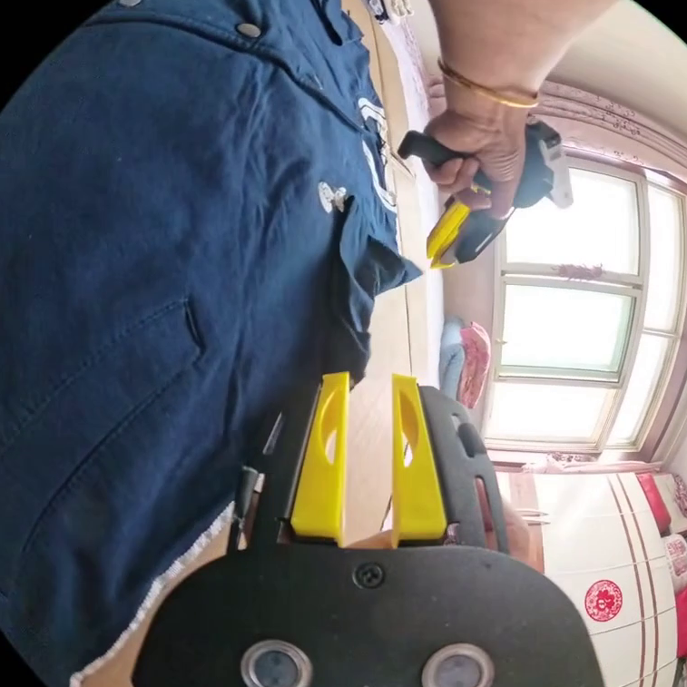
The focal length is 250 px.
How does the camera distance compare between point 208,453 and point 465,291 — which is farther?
point 465,291

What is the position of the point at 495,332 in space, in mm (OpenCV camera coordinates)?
(2127, -205, 3168)

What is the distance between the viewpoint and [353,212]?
0.442m

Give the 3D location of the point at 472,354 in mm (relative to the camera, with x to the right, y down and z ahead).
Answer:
(1467, 96, 2641)

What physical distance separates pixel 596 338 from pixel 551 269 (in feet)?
4.385

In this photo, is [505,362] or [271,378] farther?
[505,362]

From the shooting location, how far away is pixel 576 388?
2842mm

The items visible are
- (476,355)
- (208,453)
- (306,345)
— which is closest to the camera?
(208,453)

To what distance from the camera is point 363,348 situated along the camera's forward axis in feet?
1.208

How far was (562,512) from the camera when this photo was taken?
225.8 centimetres

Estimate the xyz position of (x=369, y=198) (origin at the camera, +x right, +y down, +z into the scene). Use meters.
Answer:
(0.053, -0.340, 0.543)

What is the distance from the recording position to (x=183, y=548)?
14.4 cm

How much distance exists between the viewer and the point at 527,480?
304.5 cm

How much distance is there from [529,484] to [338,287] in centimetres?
461.9

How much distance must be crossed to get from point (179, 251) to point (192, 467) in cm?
17.4

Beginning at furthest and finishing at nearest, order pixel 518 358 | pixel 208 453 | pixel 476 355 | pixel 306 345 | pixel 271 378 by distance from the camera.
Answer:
pixel 518 358, pixel 476 355, pixel 306 345, pixel 271 378, pixel 208 453

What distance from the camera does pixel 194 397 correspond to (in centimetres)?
18.8

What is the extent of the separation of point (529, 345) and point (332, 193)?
3889mm

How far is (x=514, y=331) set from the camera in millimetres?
3160

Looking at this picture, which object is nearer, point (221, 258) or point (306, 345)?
point (221, 258)

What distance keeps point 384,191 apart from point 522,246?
3225 millimetres

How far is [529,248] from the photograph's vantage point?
2.730 m

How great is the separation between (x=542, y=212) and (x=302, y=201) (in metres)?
3.722
